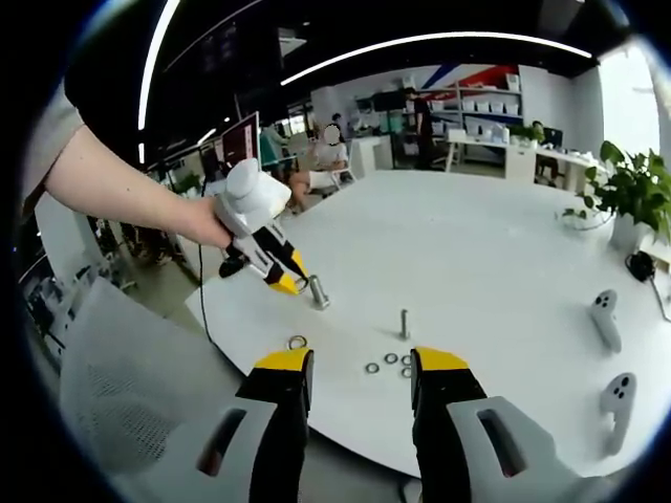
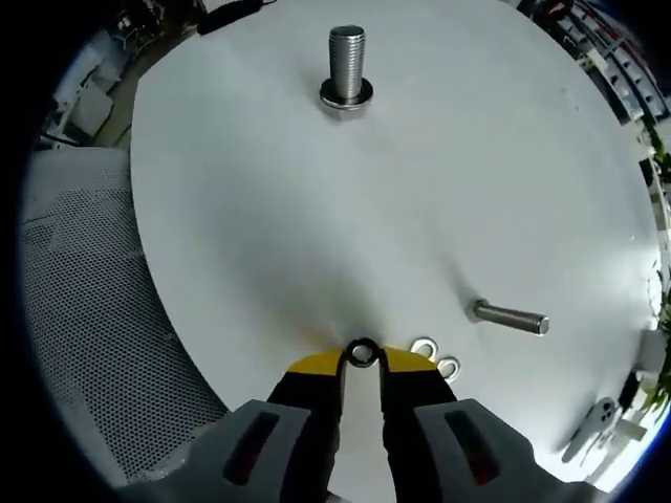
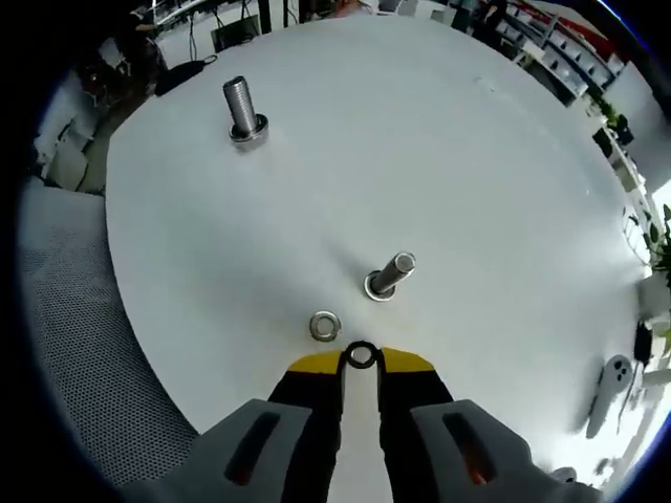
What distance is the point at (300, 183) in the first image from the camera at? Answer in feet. 8.0 feet
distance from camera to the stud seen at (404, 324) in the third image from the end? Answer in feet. 0.9 feet
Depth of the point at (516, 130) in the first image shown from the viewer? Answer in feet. 7.0 feet
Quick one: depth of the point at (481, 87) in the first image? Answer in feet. 10.8 feet
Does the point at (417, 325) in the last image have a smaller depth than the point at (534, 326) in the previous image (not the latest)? No
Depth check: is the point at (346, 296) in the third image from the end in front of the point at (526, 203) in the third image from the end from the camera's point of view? Yes
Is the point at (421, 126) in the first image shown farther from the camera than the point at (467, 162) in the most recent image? Yes
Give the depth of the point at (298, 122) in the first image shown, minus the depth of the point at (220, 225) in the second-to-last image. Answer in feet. 15.5 feet
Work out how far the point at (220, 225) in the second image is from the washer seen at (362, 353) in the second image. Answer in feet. 0.4 feet
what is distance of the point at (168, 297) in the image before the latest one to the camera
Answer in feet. 0.4 feet
